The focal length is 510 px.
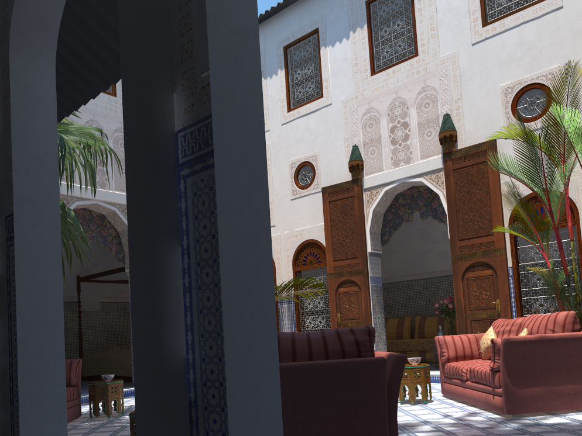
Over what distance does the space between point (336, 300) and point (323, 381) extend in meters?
4.60

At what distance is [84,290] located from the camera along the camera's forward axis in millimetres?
8554

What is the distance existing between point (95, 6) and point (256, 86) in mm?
1869

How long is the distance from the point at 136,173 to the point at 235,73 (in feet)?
1.13

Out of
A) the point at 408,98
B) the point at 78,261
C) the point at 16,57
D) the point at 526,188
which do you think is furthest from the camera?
the point at 78,261

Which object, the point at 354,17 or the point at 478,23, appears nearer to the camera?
the point at 478,23

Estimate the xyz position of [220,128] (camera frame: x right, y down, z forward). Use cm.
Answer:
(-14, -17, 104)

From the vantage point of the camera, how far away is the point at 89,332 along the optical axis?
864cm

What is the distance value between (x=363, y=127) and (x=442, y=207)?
1439 millimetres

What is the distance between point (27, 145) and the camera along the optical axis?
5.67 ft

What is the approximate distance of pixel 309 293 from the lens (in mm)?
5797

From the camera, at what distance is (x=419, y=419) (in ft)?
11.2

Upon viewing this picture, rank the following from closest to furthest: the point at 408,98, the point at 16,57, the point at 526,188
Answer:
the point at 16,57, the point at 526,188, the point at 408,98

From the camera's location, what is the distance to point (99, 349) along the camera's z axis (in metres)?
8.70

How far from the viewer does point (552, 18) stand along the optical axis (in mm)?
5367

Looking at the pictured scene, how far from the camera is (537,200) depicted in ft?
17.0

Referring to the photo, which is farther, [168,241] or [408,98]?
[408,98]

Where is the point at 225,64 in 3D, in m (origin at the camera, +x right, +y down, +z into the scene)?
(-0.13, -0.30, 1.09)

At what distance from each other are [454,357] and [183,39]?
3803 mm

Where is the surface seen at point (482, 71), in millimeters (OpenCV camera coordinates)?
(2035, -1538, 5757)

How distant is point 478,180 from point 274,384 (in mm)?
4991

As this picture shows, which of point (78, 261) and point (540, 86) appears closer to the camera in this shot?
point (540, 86)

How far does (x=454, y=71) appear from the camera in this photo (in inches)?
235
